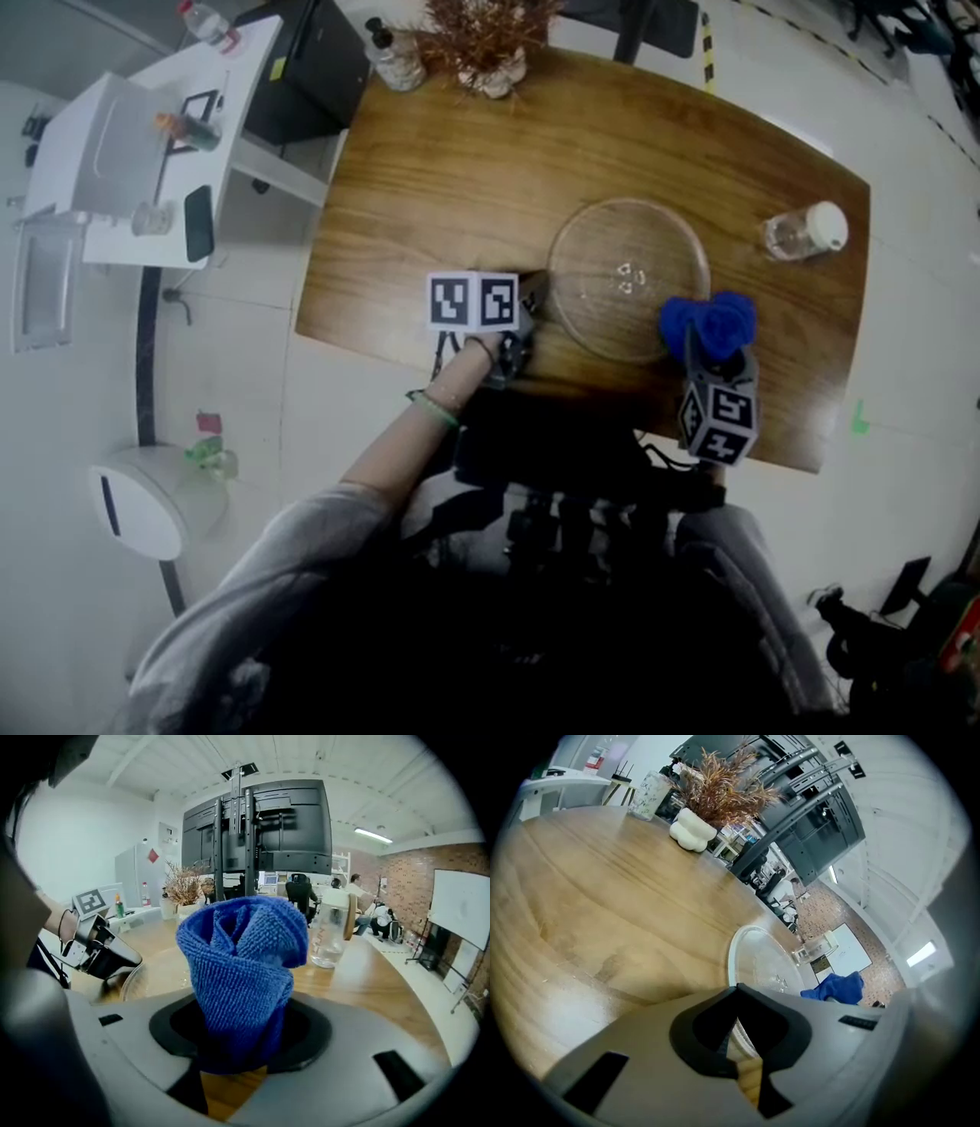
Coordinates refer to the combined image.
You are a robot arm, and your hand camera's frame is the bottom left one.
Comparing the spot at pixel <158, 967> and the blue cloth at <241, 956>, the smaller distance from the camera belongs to the blue cloth at <241, 956>.
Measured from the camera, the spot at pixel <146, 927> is 451 millimeters away.
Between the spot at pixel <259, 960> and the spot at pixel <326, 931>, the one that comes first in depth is the spot at pixel <259, 960>.
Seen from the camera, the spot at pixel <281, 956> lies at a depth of 69 millimeters.
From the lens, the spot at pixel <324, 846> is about 474 millimeters away.
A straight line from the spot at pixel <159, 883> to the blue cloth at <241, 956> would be 1795 millimeters long.
